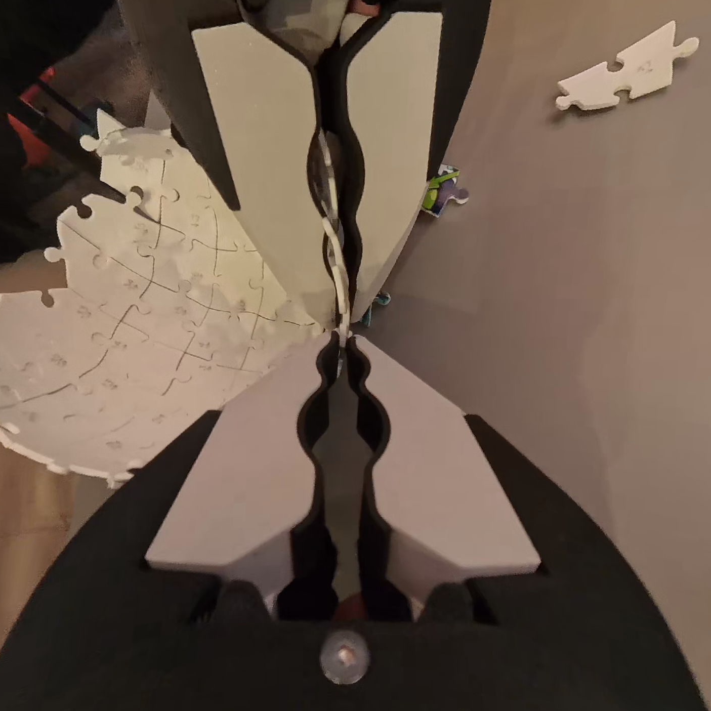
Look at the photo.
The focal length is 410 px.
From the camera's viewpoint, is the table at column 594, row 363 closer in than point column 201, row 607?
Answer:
no
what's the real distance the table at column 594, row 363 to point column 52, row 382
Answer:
19.0 cm
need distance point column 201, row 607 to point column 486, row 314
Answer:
13.4 cm
